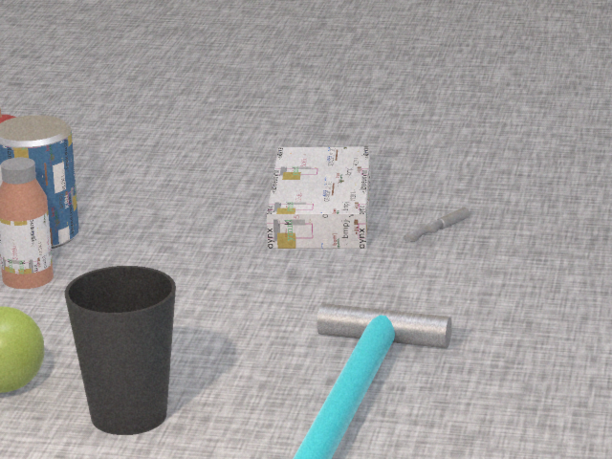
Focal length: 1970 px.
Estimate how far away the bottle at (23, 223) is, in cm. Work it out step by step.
Actual size ≈ 11.8 cm
Edges: (18, 157), (28, 288)
Size in pixels = √((28 - 18)² + (288 - 157)²) = 131 px
Distance = focal length · actual size / size in pixels = 1970 · 11.8 / 131 = 177.5 cm
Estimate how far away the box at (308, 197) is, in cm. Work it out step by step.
Actual size ≈ 9.2 cm
Edges: (270, 197), (368, 197)
Size in pixels = 368 - 270 = 98 px
Distance = focal length · actual size / size in pixels = 1970 · 9.2 / 98 = 184.9 cm
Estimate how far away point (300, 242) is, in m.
1.826
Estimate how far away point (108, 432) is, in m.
1.529
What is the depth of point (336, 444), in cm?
147.8
